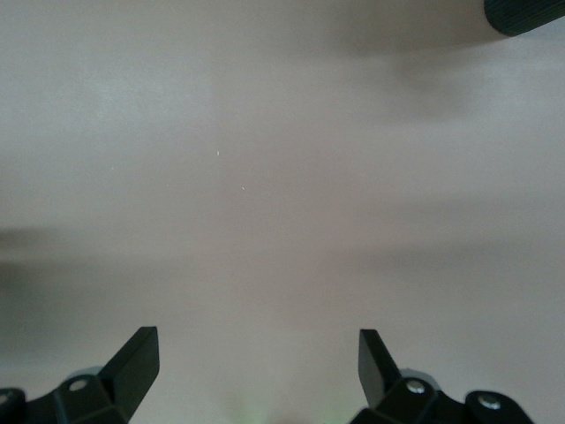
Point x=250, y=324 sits 24 inches from the camera.
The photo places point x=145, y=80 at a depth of 20 inches.
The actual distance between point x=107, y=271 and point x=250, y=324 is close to 10 inches.
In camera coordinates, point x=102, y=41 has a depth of 20 inches.
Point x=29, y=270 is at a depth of 23 inches.
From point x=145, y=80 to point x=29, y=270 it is 15 inches.
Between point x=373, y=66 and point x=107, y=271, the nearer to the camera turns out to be point x=373, y=66.
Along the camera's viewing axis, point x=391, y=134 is 21 inches out.
